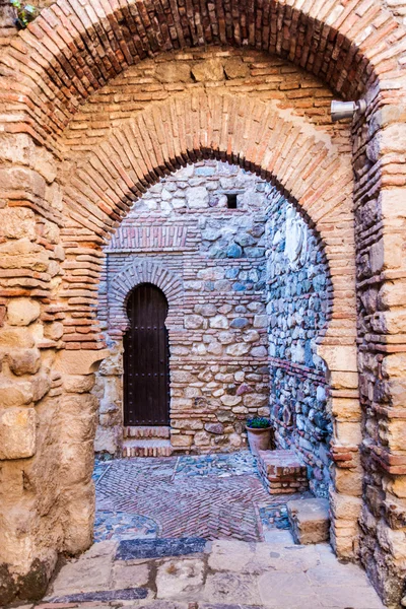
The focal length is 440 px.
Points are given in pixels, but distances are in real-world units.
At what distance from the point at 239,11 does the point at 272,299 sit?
14.1 feet

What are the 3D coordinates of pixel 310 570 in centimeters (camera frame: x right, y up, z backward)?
(76, -188, -312)

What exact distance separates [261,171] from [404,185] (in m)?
1.14

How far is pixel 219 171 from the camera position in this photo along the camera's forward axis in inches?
289

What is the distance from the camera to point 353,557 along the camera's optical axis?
322 centimetres

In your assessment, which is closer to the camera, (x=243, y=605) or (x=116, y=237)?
(x=243, y=605)

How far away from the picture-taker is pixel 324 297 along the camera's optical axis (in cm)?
459

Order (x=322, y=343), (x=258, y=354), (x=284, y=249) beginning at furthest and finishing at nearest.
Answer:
(x=258, y=354)
(x=284, y=249)
(x=322, y=343)

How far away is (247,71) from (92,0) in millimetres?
1241

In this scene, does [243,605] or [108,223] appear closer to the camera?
[243,605]

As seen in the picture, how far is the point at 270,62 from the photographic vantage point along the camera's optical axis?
3.51 metres

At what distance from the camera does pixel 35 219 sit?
10.2 feet

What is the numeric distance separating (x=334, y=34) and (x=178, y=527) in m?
4.65

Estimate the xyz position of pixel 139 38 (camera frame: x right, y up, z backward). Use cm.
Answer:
(-48, 201, -332)

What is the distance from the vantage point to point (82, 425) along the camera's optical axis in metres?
3.46

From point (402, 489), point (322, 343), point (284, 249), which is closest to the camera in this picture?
point (402, 489)

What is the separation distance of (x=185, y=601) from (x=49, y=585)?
37.6 inches

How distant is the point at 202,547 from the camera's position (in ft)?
11.3

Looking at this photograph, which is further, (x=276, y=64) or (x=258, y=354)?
(x=258, y=354)

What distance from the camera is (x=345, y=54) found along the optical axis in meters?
3.02

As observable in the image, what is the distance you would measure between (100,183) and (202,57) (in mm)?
1312

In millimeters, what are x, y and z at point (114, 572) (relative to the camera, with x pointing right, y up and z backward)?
(-636, -1923, -3158)

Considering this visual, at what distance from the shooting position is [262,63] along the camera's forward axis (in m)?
3.52
